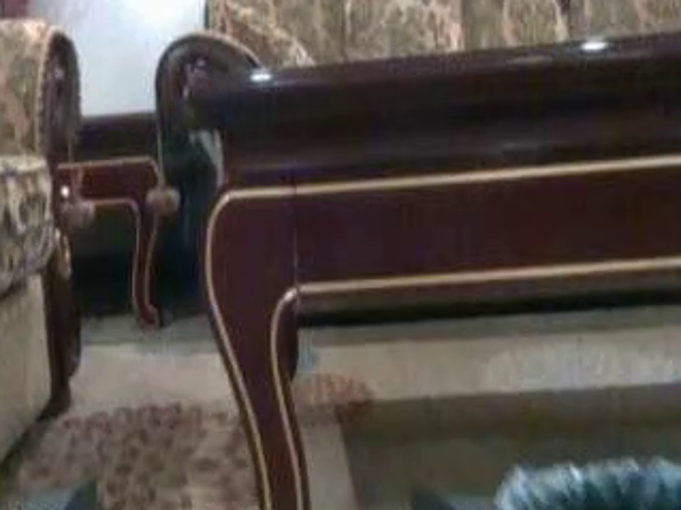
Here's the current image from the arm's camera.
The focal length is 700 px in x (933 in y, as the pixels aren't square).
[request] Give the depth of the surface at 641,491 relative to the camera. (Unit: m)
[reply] 0.531
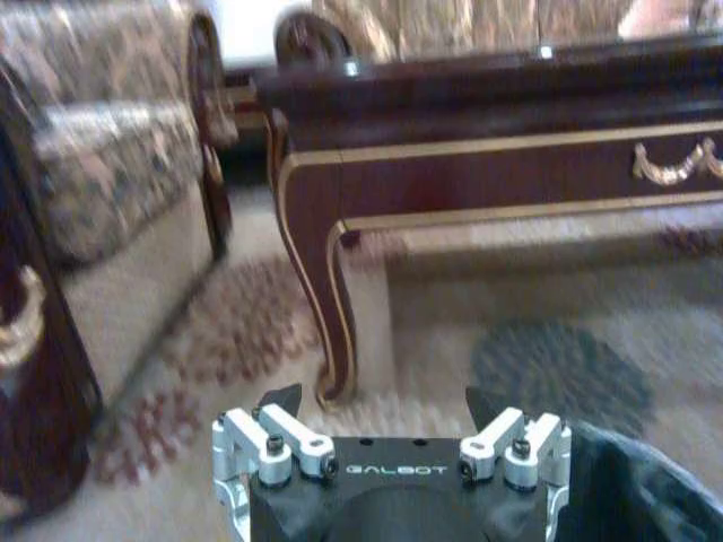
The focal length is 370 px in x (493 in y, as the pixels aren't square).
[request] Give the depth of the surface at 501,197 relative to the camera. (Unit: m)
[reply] 0.628
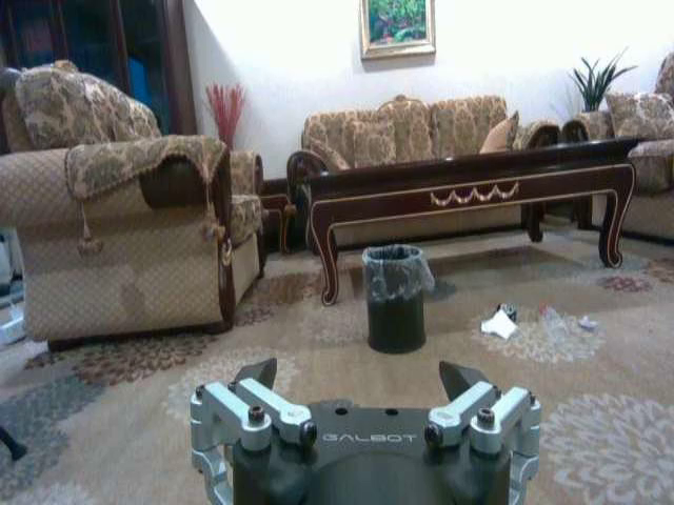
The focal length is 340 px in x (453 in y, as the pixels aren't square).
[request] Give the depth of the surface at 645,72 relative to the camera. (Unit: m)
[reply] 3.585
